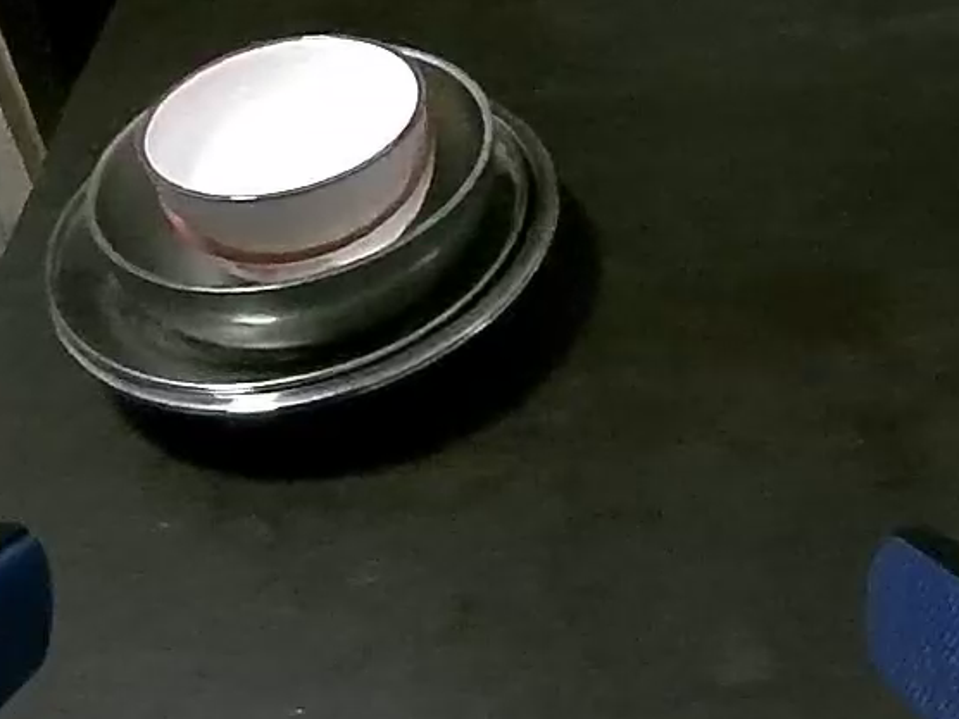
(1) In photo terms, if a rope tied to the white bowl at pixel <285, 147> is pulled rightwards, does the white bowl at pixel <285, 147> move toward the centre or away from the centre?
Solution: toward the centre
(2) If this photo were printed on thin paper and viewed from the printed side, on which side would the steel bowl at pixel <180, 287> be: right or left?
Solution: left
